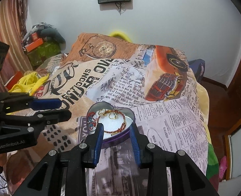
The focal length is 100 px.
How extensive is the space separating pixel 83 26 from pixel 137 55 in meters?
1.122

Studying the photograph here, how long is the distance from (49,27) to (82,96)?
164.6 cm

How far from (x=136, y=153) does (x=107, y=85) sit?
229 mm

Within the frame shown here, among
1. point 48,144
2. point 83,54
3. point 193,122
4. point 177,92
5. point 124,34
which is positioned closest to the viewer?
point 48,144

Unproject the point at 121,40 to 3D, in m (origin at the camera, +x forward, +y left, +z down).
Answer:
(0.699, -0.010, -0.440)

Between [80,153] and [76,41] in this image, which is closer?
[80,153]

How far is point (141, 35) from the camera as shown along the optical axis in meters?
1.105

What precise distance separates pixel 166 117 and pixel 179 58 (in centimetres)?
48.9

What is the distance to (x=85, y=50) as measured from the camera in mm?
506

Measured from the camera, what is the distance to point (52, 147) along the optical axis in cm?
15.0

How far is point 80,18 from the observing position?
102.0cm

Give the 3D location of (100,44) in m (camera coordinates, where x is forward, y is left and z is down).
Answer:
(0.522, 0.110, -0.311)

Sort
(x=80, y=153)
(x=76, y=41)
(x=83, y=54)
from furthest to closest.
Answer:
1. (x=76, y=41)
2. (x=83, y=54)
3. (x=80, y=153)

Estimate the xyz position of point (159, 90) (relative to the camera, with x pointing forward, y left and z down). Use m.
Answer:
(0.289, -0.117, -0.022)

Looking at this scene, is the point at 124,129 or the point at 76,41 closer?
the point at 124,129

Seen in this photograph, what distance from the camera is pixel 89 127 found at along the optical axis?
18.7cm

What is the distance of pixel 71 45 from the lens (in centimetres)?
135.7

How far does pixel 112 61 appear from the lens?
344 mm

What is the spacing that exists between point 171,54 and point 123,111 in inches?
20.89

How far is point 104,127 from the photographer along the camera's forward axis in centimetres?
19.3

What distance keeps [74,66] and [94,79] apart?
0.109m

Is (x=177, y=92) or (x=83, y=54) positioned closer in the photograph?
(x=177, y=92)

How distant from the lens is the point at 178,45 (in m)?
1.060
